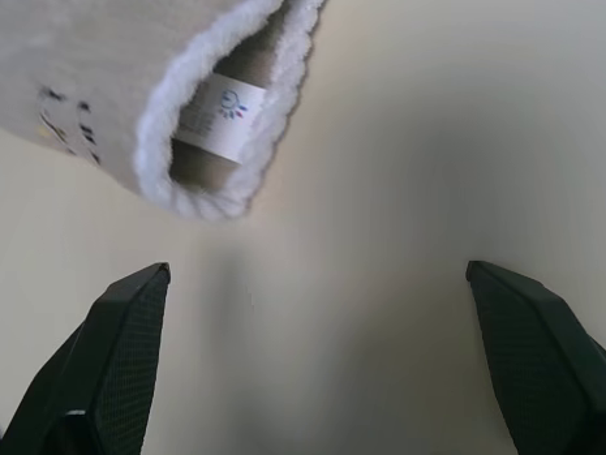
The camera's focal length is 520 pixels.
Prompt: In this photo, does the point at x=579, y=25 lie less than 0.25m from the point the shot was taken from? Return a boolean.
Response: True

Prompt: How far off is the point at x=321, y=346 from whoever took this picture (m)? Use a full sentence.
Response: The z-distance from the camera to the point at x=321, y=346 is 0.153m.

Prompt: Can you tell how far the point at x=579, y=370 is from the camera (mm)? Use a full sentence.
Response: The estimated depth of the point at x=579, y=370 from the camera is 83mm.

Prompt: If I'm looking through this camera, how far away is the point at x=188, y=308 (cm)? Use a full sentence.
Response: The point at x=188, y=308 sits 17.9cm from the camera.

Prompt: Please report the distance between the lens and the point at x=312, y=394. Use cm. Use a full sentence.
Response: From the viewpoint of this photo, the point at x=312, y=394 is 15.2cm away.

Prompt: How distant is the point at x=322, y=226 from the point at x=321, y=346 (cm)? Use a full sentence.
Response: Taking depth into account, the point at x=321, y=346 and the point at x=322, y=226 are 3.6cm apart.

